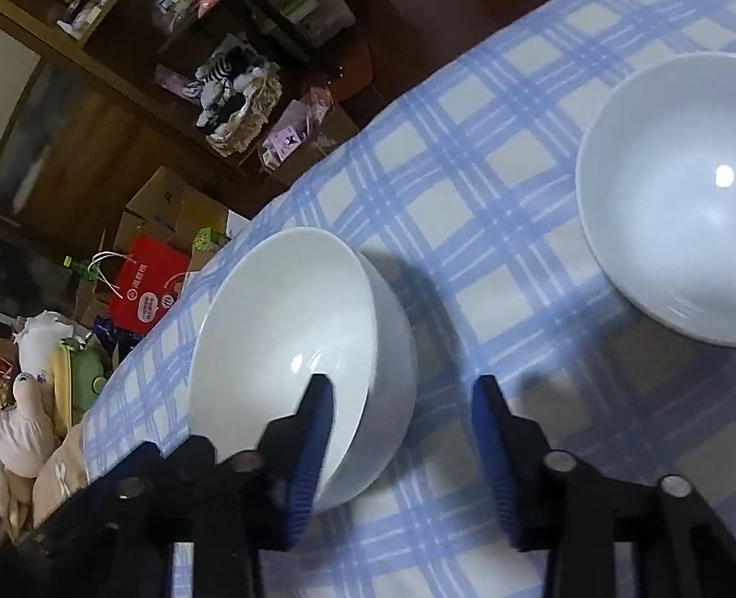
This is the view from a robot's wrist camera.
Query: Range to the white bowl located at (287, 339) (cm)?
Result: 21.9 centimetres.
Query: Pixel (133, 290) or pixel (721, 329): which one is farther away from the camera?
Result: Pixel (133, 290).
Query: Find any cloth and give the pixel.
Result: (535, 79)
